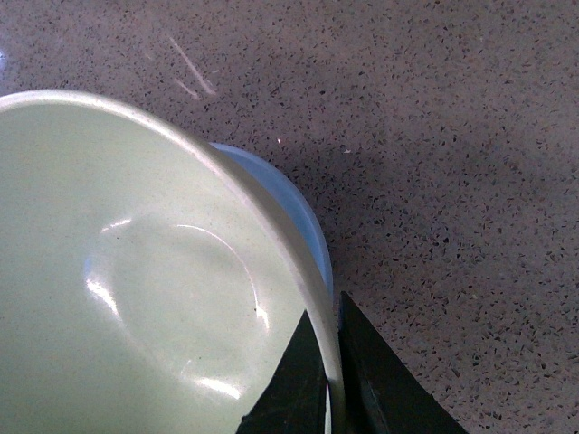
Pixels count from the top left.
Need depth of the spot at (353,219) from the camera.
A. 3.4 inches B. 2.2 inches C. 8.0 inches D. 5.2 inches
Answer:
C. 8.0 inches
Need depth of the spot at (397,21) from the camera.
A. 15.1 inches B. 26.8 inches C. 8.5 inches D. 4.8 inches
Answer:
C. 8.5 inches
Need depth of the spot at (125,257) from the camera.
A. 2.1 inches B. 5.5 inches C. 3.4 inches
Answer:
B. 5.5 inches
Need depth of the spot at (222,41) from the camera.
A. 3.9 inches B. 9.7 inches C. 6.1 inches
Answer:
B. 9.7 inches
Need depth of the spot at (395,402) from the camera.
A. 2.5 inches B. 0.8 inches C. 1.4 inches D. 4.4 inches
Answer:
A. 2.5 inches
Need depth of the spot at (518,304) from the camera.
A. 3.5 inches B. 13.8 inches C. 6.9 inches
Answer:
C. 6.9 inches
